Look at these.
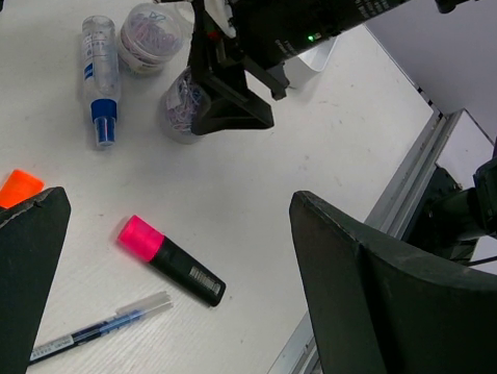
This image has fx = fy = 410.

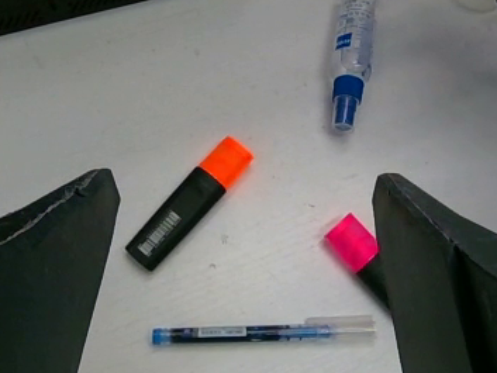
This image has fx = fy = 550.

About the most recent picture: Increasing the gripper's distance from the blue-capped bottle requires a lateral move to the left.
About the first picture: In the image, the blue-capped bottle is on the left.
